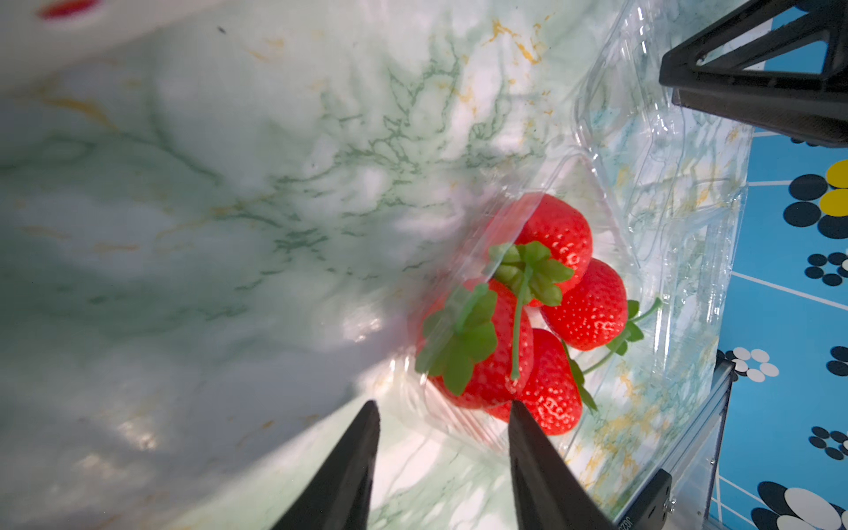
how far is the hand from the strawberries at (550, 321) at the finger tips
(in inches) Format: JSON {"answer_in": 2.5}
